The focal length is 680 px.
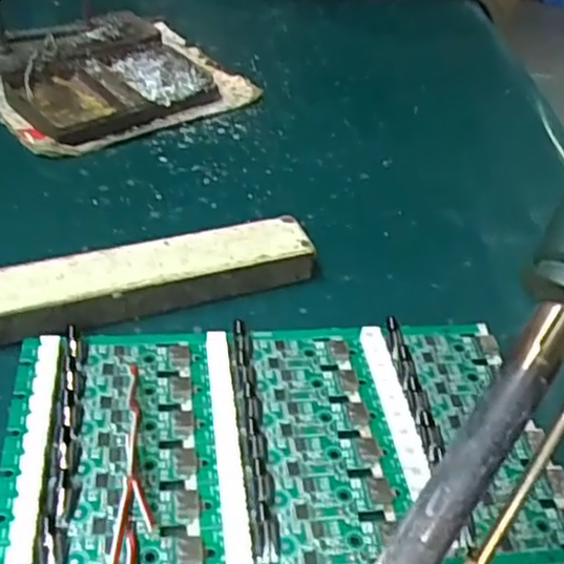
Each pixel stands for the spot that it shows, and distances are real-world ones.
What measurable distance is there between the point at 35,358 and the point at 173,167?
0.15 m

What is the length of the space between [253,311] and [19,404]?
102 mm

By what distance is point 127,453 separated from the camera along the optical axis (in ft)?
0.75

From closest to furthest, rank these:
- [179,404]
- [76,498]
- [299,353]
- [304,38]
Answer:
[76,498]
[179,404]
[299,353]
[304,38]

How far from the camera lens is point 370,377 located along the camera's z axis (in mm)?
266

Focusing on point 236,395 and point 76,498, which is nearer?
point 76,498

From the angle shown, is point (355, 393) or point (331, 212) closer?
point (355, 393)

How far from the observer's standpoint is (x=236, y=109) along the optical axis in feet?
1.37

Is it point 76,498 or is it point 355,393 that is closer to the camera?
point 76,498

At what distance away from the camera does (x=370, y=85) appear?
0.46 metres

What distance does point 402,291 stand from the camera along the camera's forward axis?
0.31m

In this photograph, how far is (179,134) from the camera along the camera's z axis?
15.45 inches

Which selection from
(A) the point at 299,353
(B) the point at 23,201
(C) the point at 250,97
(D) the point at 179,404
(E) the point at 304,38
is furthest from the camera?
(E) the point at 304,38

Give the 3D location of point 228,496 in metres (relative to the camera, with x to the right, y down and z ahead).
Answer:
(-0.017, 0.069, 0.219)

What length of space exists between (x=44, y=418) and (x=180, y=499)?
2.19 inches

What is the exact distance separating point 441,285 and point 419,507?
16.6 centimetres

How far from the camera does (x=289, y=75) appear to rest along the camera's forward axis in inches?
17.79

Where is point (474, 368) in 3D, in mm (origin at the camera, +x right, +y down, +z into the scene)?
(77, 35, 276)

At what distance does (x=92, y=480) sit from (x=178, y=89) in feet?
0.83

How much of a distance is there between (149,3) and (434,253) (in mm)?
336

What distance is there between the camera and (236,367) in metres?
0.26

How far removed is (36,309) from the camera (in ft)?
0.84

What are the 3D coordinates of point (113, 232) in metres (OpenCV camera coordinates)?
(-0.080, -0.024, 0.323)
